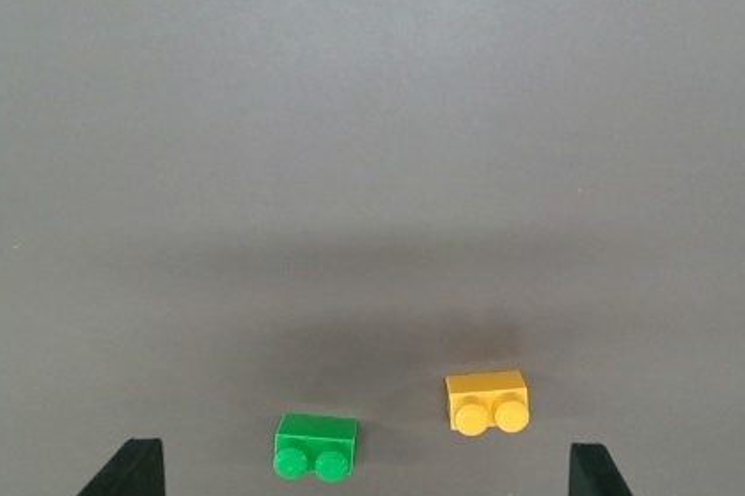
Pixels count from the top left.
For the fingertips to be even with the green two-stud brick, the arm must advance 36.3 cm.
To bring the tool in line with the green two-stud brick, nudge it left.
